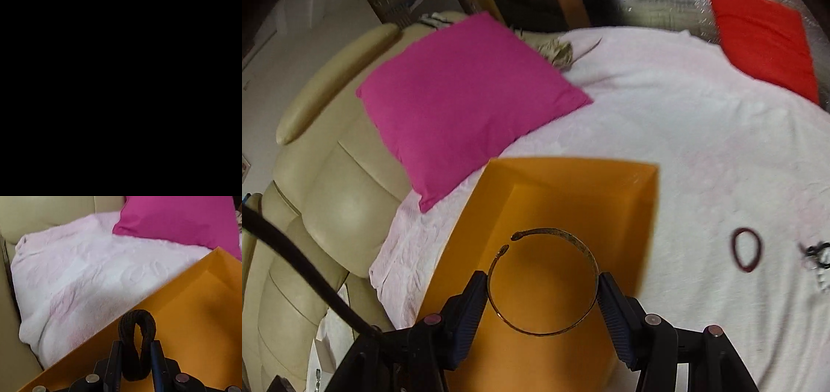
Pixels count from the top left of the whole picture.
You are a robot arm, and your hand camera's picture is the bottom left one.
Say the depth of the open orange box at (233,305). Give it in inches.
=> 10.1 in.
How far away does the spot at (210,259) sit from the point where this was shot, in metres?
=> It's roughly 0.266 m from the lens.
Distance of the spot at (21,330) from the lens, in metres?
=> About 0.210 m.
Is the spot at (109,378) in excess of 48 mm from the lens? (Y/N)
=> Y
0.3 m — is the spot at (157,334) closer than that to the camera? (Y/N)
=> Y
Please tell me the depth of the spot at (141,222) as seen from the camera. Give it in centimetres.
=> Somewhere near 33.4 cm.
